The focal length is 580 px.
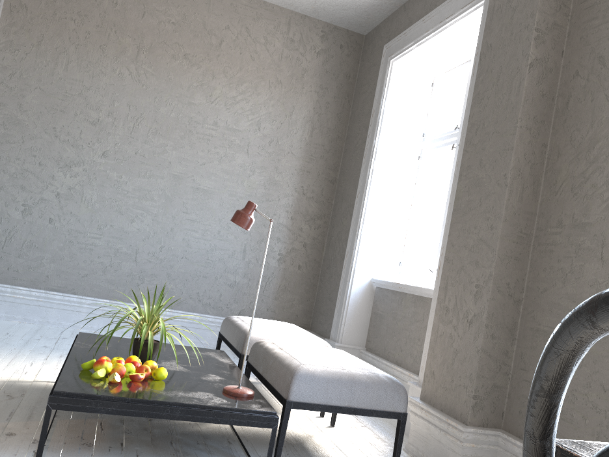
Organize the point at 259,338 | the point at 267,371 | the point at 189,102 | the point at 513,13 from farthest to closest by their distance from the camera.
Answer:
the point at 189,102, the point at 259,338, the point at 513,13, the point at 267,371

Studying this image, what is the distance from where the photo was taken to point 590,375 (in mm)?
2297

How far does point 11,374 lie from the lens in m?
3.26

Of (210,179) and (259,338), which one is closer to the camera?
(259,338)

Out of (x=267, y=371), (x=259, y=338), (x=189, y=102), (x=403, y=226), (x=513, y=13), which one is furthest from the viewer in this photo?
(x=189, y=102)

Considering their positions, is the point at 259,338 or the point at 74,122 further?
the point at 74,122

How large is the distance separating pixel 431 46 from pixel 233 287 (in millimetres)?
2742

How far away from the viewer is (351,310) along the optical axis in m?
4.84

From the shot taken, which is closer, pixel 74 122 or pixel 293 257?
pixel 74 122

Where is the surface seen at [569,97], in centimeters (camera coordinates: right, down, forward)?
(129, -64, 275)

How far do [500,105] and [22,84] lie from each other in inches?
155

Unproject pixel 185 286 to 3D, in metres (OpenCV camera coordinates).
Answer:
(-1.09, 0.53, 5.29)

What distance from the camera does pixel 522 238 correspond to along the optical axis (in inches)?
109

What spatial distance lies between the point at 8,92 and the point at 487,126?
3933 millimetres

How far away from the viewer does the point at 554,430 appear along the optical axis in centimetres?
43

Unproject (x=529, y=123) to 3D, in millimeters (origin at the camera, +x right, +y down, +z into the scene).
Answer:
(1109, -517, 2797)

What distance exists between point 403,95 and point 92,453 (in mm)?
3781

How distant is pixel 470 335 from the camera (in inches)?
110

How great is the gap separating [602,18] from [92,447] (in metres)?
2.95

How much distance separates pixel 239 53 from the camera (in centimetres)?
546

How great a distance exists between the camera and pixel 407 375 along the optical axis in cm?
403

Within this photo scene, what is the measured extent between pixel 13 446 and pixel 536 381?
93.3 inches

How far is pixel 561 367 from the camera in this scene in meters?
0.38
